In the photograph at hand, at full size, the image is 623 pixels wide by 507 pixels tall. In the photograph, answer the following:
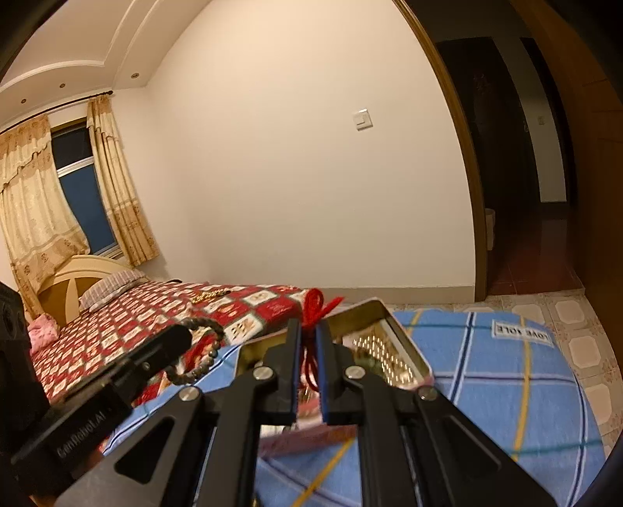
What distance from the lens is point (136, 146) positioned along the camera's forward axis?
169.9cm

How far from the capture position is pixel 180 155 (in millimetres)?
1764

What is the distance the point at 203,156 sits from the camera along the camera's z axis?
1.64 m

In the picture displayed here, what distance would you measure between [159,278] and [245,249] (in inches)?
40.54

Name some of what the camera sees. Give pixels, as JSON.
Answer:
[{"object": "red cord charm", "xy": [314, 306]}, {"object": "blue plaid cloth", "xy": [506, 382]}, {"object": "tin", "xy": [401, 343]}]

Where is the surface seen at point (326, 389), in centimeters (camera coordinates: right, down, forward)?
(0.8, 4.1, 7.2)

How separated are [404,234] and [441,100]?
0.73 metres

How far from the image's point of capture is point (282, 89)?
1104 mm

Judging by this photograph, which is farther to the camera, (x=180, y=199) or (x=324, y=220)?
(x=180, y=199)

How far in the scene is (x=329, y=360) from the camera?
86 mm

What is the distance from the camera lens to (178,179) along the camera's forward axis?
6.290ft

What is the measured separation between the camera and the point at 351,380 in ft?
0.24

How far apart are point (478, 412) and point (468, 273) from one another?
1.17 m

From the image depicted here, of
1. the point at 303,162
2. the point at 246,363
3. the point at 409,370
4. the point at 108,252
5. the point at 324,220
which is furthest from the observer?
the point at 108,252

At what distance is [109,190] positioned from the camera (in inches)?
60.27

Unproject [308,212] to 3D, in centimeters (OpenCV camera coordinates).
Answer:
(2.8, -32.0, 140.7)

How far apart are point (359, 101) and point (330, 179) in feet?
1.51

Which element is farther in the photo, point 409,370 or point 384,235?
point 384,235
